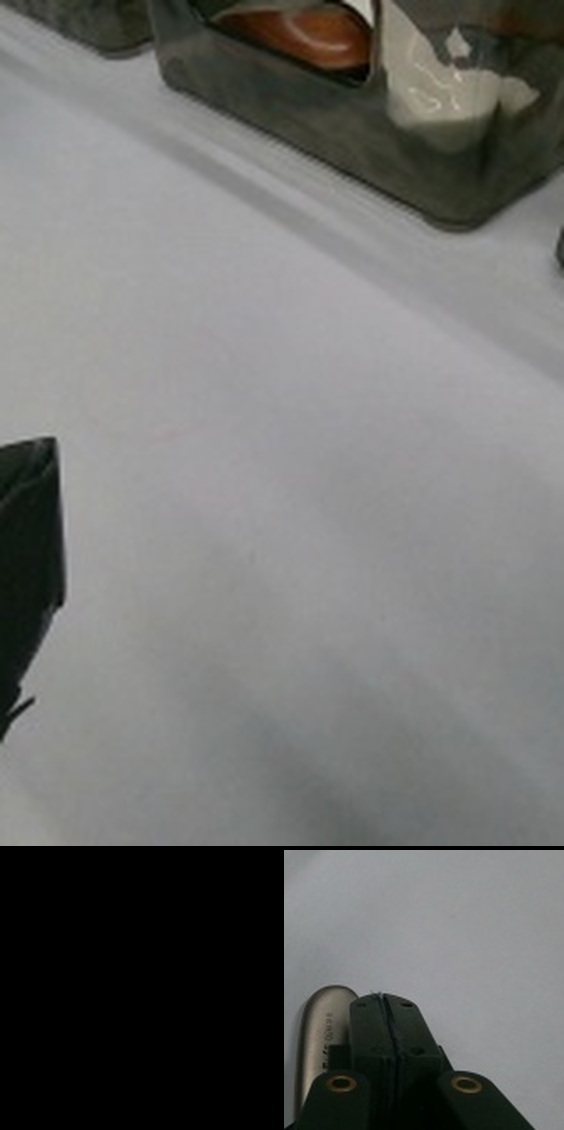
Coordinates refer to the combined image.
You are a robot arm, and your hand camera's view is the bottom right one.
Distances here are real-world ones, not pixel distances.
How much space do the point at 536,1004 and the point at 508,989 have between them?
1.1 cm

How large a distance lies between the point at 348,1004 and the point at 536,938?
89mm

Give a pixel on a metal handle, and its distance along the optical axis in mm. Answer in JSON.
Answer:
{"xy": [323, 1041], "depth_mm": 93}

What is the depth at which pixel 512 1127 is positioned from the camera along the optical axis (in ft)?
0.20

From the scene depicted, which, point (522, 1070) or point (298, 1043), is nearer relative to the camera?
point (298, 1043)

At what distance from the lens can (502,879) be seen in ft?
0.56

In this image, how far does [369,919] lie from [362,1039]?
0.07 m

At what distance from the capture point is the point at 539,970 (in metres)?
0.15

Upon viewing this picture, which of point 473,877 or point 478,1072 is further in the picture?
point 473,877

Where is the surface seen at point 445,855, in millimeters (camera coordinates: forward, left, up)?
(170, -8, 60)

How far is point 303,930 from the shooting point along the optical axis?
5.17 inches

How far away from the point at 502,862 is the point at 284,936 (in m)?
0.10

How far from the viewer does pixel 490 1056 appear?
0.13 meters

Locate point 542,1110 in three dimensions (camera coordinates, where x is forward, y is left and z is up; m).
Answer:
(0.123, -0.036, -0.038)

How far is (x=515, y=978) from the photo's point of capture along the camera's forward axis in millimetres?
146

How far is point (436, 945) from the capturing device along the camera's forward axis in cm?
14.4

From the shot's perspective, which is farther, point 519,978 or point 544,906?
point 544,906

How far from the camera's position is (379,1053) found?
0.251 feet
